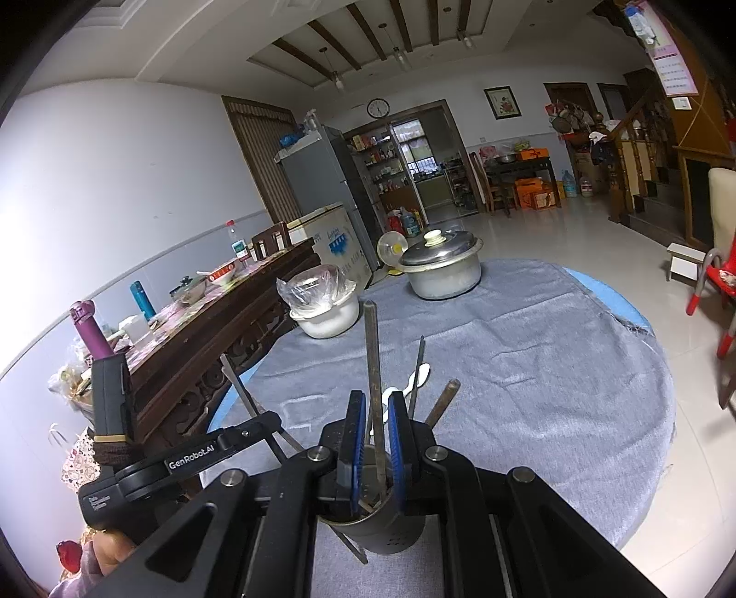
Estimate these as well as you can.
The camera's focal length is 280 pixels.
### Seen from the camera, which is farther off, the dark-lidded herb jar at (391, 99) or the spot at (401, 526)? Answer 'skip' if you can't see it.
skip

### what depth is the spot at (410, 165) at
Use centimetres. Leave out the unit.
432.6

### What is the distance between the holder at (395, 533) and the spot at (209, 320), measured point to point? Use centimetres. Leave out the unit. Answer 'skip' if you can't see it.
61.8

